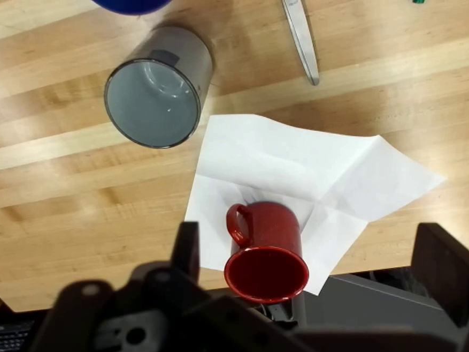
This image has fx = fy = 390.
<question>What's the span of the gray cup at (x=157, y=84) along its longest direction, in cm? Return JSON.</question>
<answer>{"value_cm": 10.5}</answer>
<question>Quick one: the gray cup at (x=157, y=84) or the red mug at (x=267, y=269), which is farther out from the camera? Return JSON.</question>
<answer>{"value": "red mug"}</answer>
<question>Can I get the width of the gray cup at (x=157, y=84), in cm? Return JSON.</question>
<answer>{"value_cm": 6.8}</answer>
